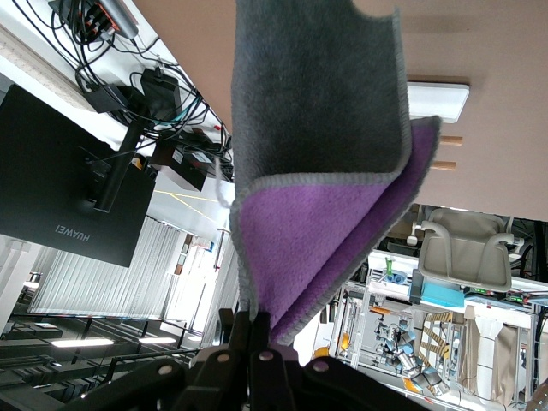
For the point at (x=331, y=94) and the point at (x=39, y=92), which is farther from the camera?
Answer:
point at (x=39, y=92)
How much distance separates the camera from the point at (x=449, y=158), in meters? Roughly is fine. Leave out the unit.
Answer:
0.77
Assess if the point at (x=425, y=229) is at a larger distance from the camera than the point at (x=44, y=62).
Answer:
Yes
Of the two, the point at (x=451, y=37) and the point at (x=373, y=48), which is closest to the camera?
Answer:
point at (x=373, y=48)
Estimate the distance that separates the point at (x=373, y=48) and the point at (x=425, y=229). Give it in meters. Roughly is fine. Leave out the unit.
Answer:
1.75
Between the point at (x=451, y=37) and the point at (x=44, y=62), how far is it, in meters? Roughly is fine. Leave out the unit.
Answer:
0.95
